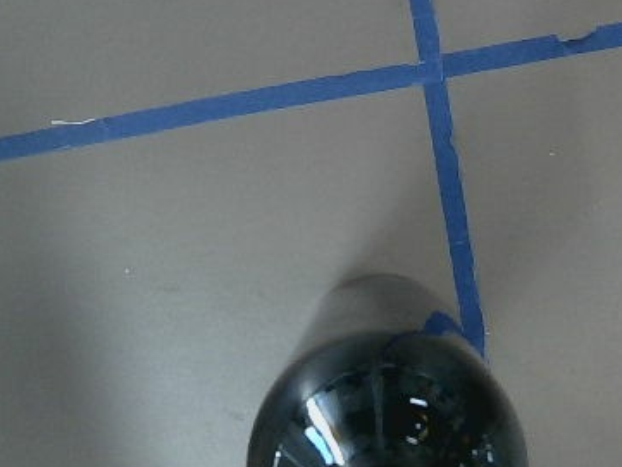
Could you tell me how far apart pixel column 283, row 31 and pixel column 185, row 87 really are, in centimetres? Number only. 4.8
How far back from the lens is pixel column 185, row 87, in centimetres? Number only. 35.0
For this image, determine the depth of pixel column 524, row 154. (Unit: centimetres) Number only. 33.8
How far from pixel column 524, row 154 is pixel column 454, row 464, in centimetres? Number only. 19.1
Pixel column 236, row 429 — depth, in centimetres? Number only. 36.0
